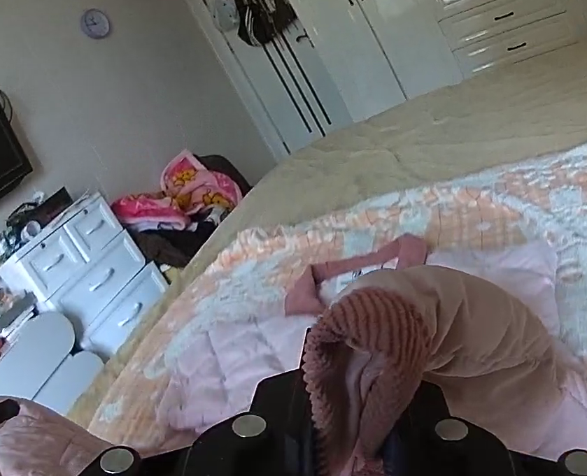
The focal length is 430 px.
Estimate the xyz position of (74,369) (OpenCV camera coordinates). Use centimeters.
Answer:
(-82.3, 47.7, 139.4)

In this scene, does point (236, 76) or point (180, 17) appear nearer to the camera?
point (180, 17)

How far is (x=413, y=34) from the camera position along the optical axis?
7.729ft

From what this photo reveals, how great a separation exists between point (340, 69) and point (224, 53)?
126.8cm

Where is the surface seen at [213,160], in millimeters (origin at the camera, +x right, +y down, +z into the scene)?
(-506, -479, 2622)

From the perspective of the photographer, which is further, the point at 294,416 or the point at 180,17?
the point at 180,17

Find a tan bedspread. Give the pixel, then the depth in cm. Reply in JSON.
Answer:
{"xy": [562, 114], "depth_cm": 82.7}

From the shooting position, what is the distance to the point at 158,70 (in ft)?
9.22

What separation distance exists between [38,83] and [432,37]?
230.7 centimetres

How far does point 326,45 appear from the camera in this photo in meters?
2.59

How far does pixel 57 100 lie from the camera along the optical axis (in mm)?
2047

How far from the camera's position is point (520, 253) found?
42.5cm

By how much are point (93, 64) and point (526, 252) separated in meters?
2.66

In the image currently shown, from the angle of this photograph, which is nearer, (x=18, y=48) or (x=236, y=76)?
(x=18, y=48)

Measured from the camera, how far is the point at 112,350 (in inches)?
63.98

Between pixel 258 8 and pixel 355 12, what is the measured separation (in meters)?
0.96

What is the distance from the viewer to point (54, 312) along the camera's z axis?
1415 millimetres

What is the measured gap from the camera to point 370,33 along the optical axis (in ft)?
8.03
